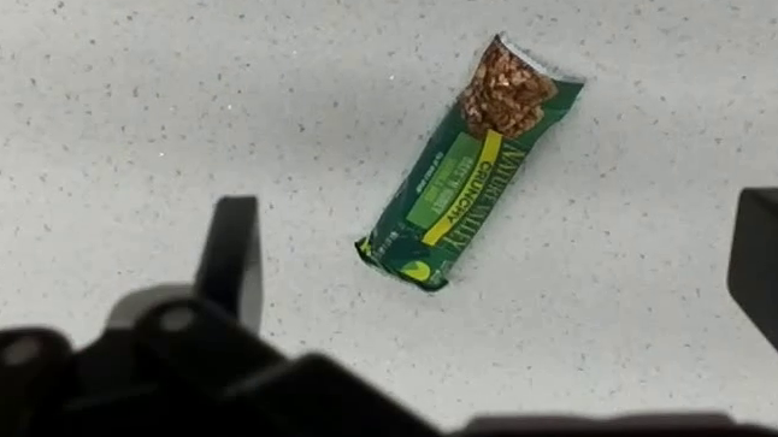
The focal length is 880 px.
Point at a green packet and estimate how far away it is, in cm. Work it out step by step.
Location: (518, 95)
Edges: (396, 276), (538, 63)
Apparent size = sqrt((538 - 396)**2 + (276 - 63)**2) = 256 px
True size ~ 12.5 cm
Depth = focal length * true size / apparent size = 880 * 12.5 / 256 = 43.0 cm
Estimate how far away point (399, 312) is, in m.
0.474
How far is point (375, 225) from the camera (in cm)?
45.0
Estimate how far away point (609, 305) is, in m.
0.472
